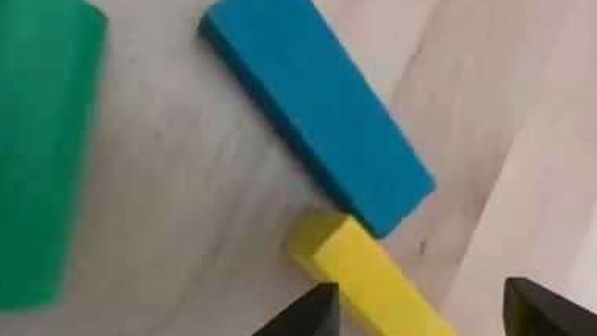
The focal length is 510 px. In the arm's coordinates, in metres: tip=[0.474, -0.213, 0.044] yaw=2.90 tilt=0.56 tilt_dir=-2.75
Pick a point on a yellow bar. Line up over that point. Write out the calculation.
Yellow bar: pixel (335, 249)
Where the gripper would land: (373, 283)
Offset right in the image: about -0.011 m
Offset up in the image: about 0.010 m
Image right, in the arm's axes = (cos(yaw), sin(yaw)) = (cos(2.90), sin(2.90)) = (-0.971, 0.239)
Image up, in the arm's axes = (-sin(yaw), cos(yaw)) = (-0.239, -0.971)
Move = offset right * image right + offset up * image up = -0.011 * (-0.971, 0.239) + 0.010 * (-0.239, -0.971) = (0.008, -0.012) m
Goal = tip + move = (0.474, -0.213) + (0.008, -0.012) = (0.482, -0.225) m
Length of the move = sqrt(0.008^2 + (-0.012)^2) = 0.014 m
Lined up already (within 0.02 m)? 0.014 < 0.02, so yes
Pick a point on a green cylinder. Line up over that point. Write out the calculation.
Green cylinder: pixel (11, 39)
Where the gripper would land: (373, 283)
Offset right in the image: about -0.075 m
Offset up in the image: about 0.049 m
Image right, in the arm's axes = (cos(yaw), sin(yaw)) = (cos(2.90), sin(2.90)) = (-0.971, 0.239)
Image up, in the arm's axes = (-sin(yaw), cos(yaw)) = (-0.239, -0.971)
Move = offset right * image right + offset up * image up = -0.075 * (-0.971, 0.239) + 0.049 * (-0.239, -0.971) = (0.061, -0.066) m
Goal = tip + move = (0.474, -0.213) + (0.061, -0.066) = (0.535, -0.279) m
Length of the move = sqrt(0.061^2 + (-0.066)^2) = 0.090 m
Lined up already (within 0.02 m)? 0.090 >= 0.02, so no
